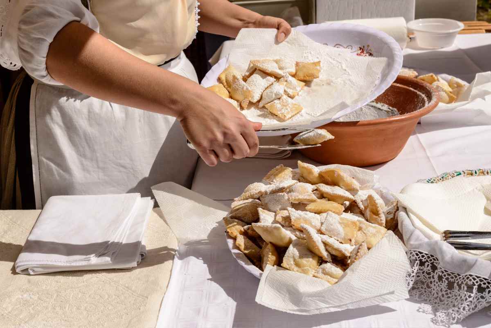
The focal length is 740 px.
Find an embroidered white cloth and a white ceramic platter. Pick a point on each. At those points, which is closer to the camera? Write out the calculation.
Embroidered white cloth: pixel (86, 234), depth ≈ 118.1 cm
White ceramic platter: pixel (339, 40), depth ≈ 155.7 cm
Comparison: 118.1 < 155.7
Closer to the camera: embroidered white cloth
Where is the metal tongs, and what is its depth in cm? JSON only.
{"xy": [276, 146], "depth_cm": 119.7}
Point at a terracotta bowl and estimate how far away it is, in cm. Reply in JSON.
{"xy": [379, 130], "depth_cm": 127.9}
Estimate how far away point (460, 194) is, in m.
1.115
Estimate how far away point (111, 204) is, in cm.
124.6
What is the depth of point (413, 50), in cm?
199.4
